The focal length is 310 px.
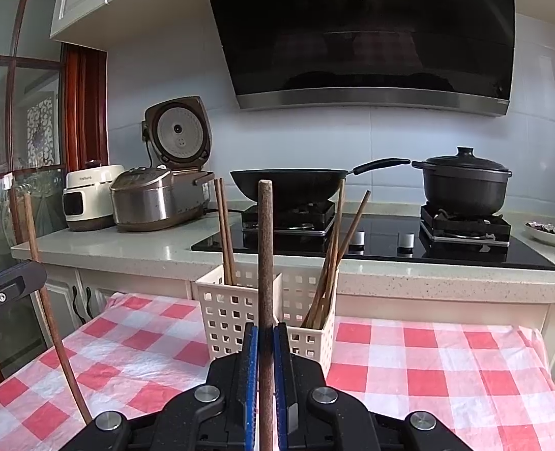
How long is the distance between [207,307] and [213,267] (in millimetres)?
232

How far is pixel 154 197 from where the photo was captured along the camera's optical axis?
859 mm

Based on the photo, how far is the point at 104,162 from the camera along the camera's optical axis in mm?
1303

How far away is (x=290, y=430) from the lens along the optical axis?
2.47 inches

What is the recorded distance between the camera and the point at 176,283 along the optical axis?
2.062 feet

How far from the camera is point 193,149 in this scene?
43.29 inches

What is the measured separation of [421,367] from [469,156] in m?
0.526

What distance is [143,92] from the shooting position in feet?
3.957

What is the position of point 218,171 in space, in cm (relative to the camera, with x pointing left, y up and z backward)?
(22.5, 21.2, -118.6)

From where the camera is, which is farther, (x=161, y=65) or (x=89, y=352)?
(x=161, y=65)

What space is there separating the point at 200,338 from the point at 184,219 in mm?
535

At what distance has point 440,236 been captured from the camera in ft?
2.150

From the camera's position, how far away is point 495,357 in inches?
14.31

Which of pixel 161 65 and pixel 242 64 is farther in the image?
pixel 161 65

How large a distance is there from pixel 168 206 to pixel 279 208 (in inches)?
13.52

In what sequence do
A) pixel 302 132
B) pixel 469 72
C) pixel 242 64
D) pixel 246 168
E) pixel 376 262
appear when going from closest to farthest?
pixel 376 262, pixel 469 72, pixel 242 64, pixel 302 132, pixel 246 168

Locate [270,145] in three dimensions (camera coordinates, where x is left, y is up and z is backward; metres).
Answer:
(0.024, 0.288, -1.108)

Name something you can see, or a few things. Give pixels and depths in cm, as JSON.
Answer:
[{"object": "darker chopstick", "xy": [265, 246], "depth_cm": 12.6}]
